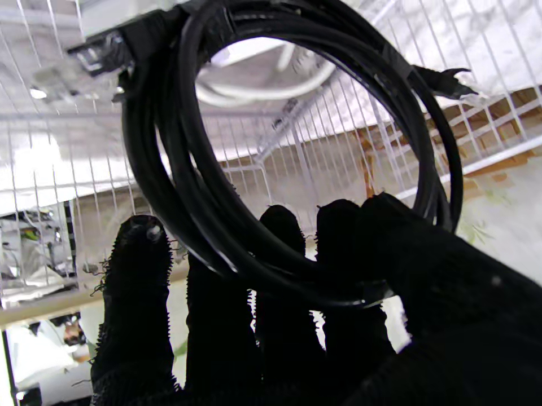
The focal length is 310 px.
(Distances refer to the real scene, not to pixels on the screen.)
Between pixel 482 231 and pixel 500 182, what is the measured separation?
0.470 ft

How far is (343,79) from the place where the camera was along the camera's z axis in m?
0.362

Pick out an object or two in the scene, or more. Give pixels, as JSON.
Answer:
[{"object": "coiled black cable", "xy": [289, 141]}]

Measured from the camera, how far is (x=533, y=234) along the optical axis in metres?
0.656

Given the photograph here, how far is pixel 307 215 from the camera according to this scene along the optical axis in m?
0.727

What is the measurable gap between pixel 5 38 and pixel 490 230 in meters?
0.832

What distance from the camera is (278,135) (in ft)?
1.559

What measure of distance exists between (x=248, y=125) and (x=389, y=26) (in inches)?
8.20

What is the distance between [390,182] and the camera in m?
0.737

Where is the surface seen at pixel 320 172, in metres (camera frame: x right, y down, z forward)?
(0.125, -0.075, 0.764)

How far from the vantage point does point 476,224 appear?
2.214ft

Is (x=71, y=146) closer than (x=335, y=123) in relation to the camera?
Yes

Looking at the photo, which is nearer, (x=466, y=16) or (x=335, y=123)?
(x=466, y=16)

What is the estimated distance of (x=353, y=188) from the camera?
740mm

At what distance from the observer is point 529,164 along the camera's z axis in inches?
28.31

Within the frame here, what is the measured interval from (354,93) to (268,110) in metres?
0.117

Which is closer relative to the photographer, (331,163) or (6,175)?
(6,175)

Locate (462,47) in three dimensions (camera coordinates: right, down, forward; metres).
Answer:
(0.224, -0.183, 0.344)
